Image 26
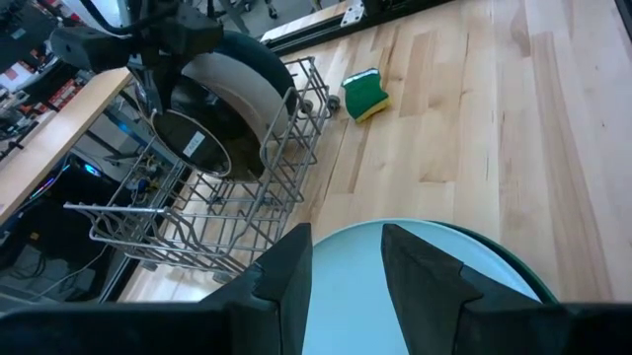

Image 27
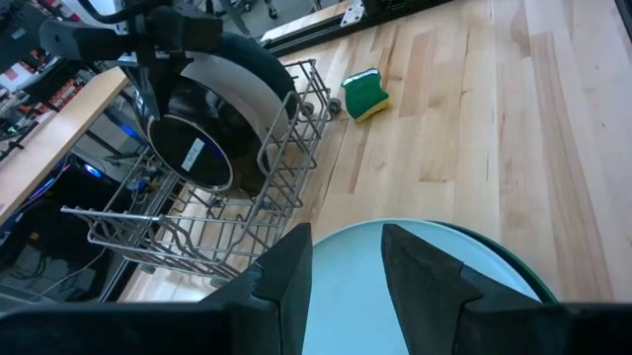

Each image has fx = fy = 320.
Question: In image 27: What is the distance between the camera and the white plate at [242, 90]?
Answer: Approx. 41 centimetres.

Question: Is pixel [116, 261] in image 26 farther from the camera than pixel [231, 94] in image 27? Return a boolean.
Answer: True

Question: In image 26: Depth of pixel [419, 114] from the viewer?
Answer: Approx. 47 centimetres.

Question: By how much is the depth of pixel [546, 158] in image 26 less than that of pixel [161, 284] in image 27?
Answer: 17 centimetres.

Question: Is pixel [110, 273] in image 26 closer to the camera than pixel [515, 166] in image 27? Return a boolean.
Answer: False

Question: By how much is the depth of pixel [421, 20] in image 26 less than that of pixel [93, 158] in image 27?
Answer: 229 centimetres.

